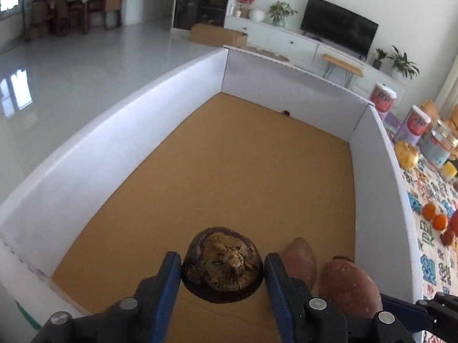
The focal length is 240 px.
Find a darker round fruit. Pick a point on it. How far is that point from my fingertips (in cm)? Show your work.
Where the fingertips would meet: pixel (220, 259), depth ≈ 13.1 cm
Darker round fruit: pixel (222, 264), depth ≈ 10.0 cm
Ahead = object depth − fingertip depth = 10.0 − 13.1 = -3.1 cm
Right of the fingertips ≈ 0.1 cm
Down from the fingertips ≈ -0.5 cm
Total distance = √(ahead² + right² + down²) = √((-3.1)² + 0.1² + (-0.5)²) = 3.1 cm
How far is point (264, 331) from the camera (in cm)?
18.3
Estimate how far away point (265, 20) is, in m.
2.242
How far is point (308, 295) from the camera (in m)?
0.083
